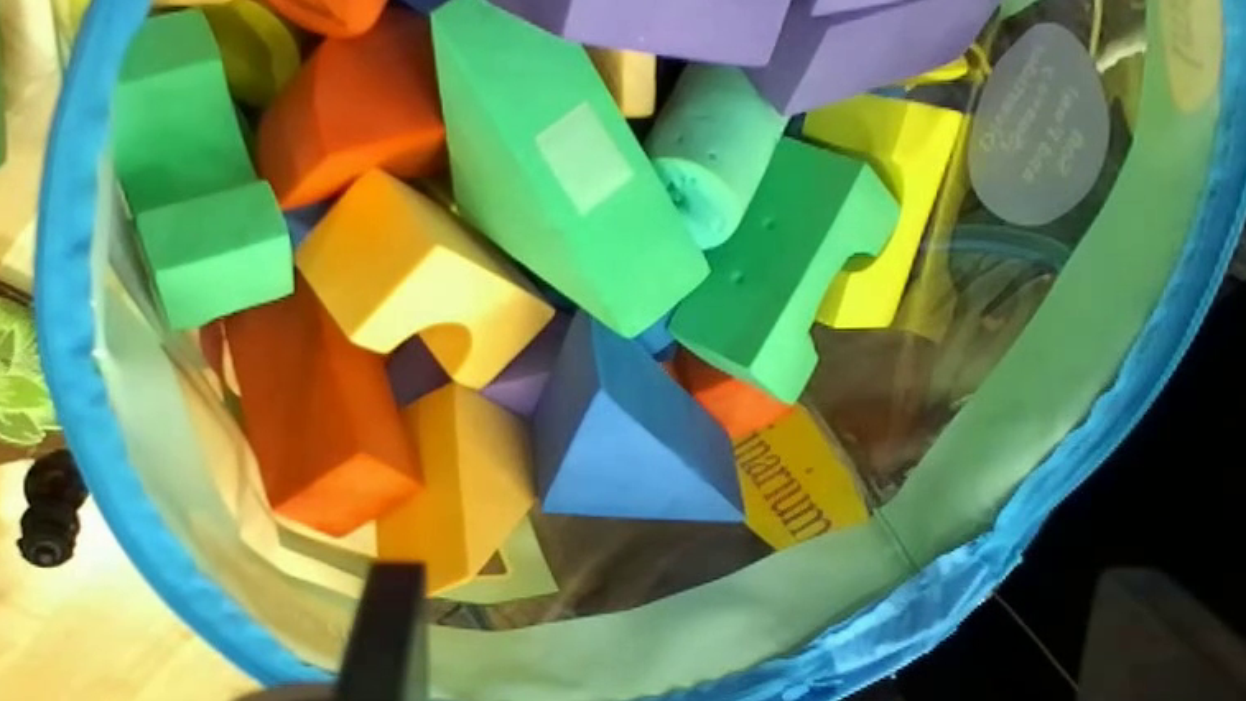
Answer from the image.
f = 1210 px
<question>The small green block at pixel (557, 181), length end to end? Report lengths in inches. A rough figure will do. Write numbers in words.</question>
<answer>Five inches.</answer>
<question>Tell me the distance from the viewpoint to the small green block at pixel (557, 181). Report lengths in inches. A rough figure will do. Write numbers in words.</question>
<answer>Fourteen inches.</answer>
